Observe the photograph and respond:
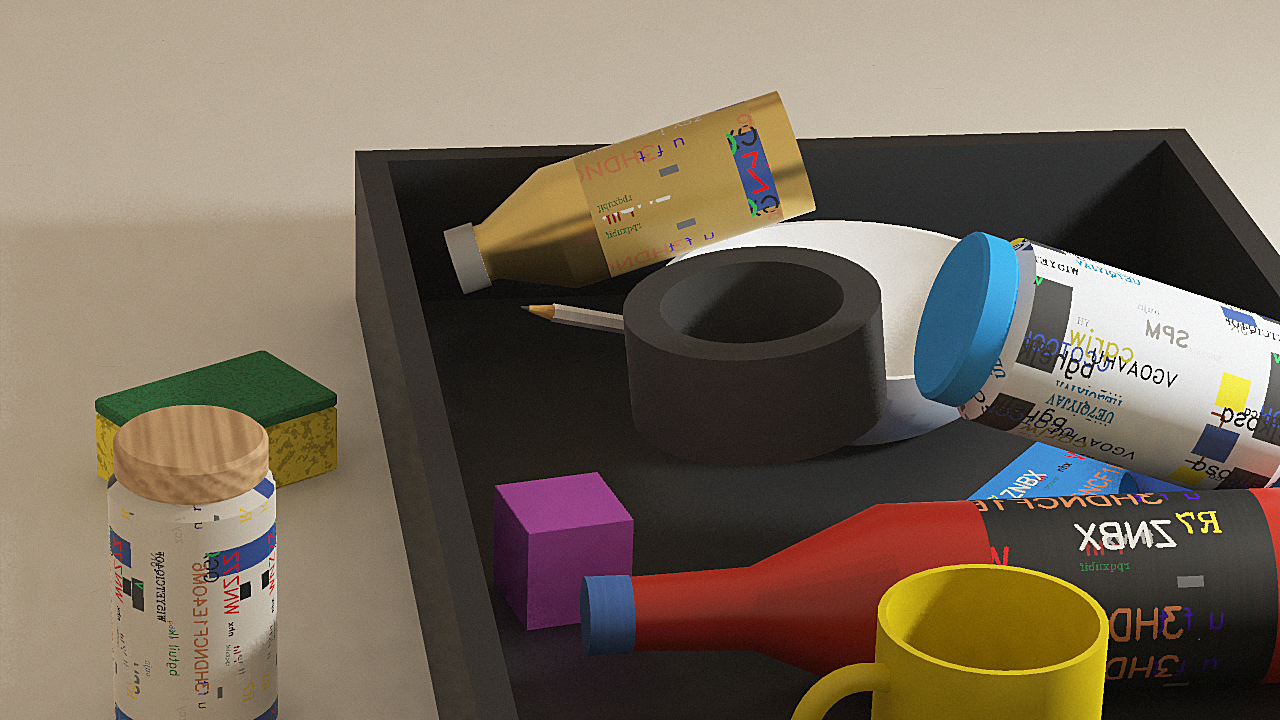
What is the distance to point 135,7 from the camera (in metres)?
2.187

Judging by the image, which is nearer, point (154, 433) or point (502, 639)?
point (154, 433)

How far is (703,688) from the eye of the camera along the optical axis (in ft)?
4.898

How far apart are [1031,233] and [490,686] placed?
0.588 metres

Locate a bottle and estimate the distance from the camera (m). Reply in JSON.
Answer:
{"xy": [1119, 550], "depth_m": 1.460}

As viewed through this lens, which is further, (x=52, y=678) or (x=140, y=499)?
(x=52, y=678)

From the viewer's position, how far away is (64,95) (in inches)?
81.02

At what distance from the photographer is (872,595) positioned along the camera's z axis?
1.446 metres

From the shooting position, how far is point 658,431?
5.152ft

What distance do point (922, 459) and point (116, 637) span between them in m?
0.409

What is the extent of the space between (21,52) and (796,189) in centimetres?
58.1

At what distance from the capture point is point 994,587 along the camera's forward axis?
140.1 centimetres

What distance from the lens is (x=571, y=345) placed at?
177.9 centimetres

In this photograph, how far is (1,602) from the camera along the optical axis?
5.069ft

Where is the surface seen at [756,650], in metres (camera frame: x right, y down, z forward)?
(0.044, 0.111, 1.469)

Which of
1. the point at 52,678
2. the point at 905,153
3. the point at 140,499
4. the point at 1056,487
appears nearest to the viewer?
the point at 140,499

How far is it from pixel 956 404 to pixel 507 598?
200mm

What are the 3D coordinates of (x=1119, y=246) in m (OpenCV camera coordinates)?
(0.232, -0.055, 1.861)
